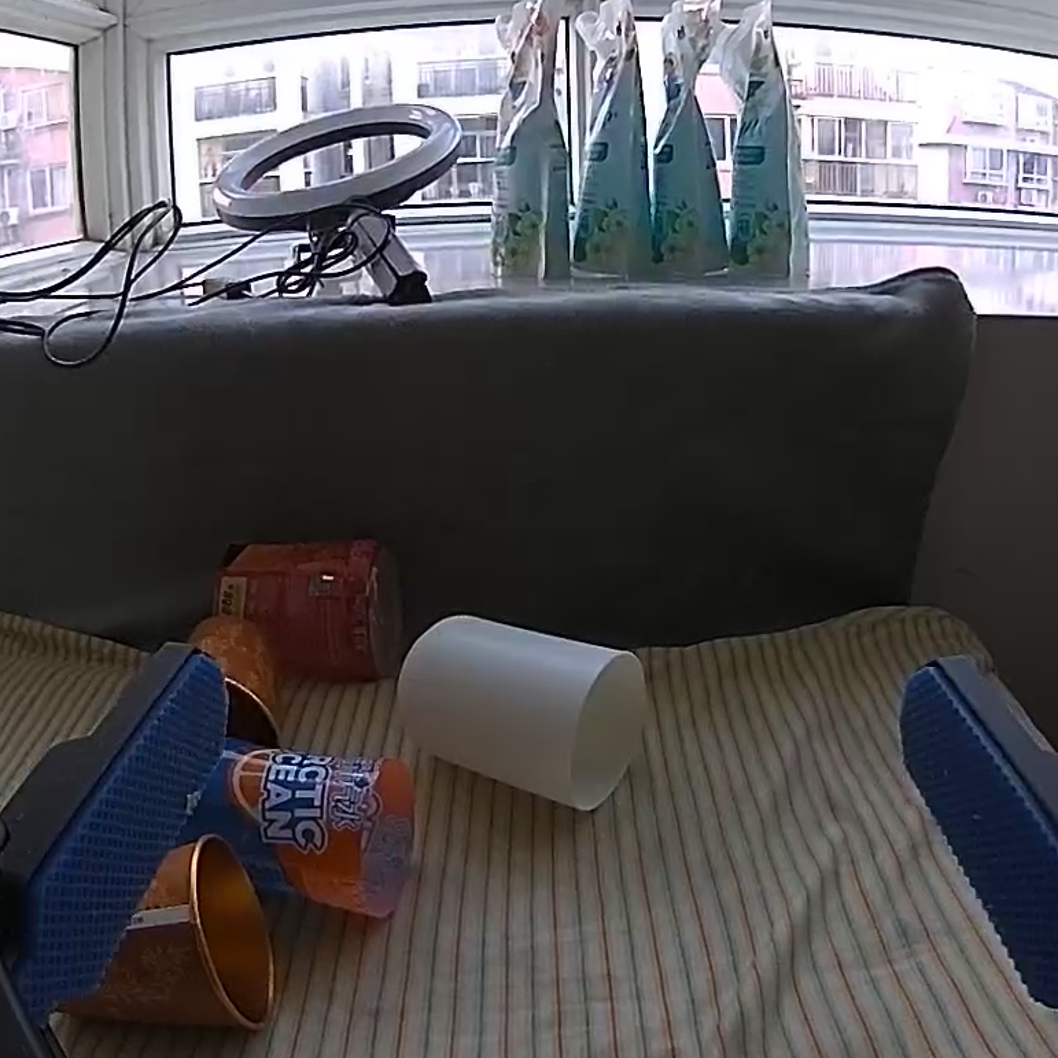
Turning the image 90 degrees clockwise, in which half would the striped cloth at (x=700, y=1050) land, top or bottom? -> Bottom.
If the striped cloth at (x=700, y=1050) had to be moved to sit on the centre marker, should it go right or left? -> Left.
